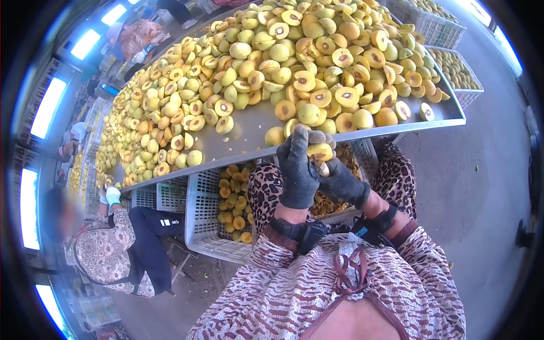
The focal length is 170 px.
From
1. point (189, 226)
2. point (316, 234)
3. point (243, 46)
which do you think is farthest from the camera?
point (189, 226)

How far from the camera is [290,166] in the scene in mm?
283

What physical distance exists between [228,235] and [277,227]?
0.695m

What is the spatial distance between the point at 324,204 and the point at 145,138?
876mm

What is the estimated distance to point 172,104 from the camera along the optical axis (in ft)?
1.796

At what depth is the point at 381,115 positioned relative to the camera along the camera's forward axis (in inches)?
16.21

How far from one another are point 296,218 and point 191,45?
31.96 inches

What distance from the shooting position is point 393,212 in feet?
0.912

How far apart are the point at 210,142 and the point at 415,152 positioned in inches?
39.15

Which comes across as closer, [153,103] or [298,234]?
[298,234]

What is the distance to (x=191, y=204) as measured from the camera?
0.720 m

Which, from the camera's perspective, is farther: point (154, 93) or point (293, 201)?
point (154, 93)

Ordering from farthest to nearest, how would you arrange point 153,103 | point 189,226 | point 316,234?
point 189,226 → point 153,103 → point 316,234

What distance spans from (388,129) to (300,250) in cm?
37.0

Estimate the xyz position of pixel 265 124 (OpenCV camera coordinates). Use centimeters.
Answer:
(-3.9, -16.1, 52.9)

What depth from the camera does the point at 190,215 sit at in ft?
2.334

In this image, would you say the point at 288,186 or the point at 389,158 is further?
the point at 389,158

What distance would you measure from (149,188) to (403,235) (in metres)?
1.401

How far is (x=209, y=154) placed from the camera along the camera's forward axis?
1.970 feet

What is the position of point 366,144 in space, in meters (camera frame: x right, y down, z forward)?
(0.323, -0.114, 0.568)

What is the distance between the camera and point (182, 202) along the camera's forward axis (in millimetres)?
947

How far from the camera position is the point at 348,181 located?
0.306 m

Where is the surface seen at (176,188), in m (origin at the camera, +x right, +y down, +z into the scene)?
(-0.623, 0.082, 0.942)
